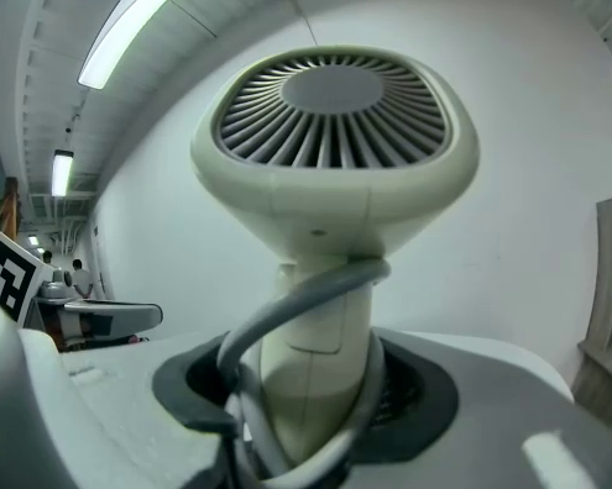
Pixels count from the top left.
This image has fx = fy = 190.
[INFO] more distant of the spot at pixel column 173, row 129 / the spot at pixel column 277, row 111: the spot at pixel column 173, row 129
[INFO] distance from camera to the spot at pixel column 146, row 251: 1.205 metres
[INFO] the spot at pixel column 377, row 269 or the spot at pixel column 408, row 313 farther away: the spot at pixel column 408, row 313
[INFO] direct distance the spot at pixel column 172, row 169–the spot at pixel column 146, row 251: 0.709 metres
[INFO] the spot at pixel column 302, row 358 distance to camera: 0.070 metres
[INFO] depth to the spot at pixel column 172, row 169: 0.983 metres
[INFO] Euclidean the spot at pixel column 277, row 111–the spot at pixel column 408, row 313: 0.711 metres
